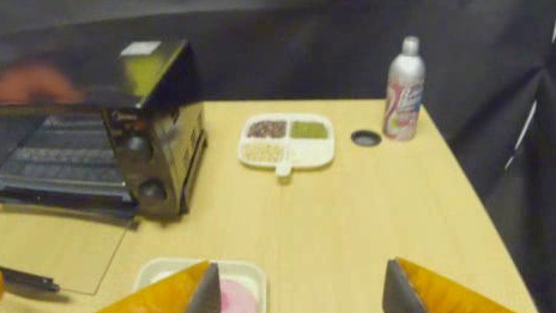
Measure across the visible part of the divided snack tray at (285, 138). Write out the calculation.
True span ≈ 15.7 cm
Edge pixels: (239, 145), (334, 145)
Span in the image = 334 - 239 = 95 px
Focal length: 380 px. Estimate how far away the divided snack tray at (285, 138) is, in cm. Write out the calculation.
Depth = focal length × true span / span in the image = 380 × 15.7 / 95 = 62.8 cm
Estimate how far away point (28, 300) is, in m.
0.327
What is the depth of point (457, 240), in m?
0.431
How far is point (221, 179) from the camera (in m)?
0.564
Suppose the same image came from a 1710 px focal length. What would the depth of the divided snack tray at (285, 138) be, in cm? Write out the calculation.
Depth = focal length × true span / span in the image = 1710 × 15.7 / 95 = 282.6 cm
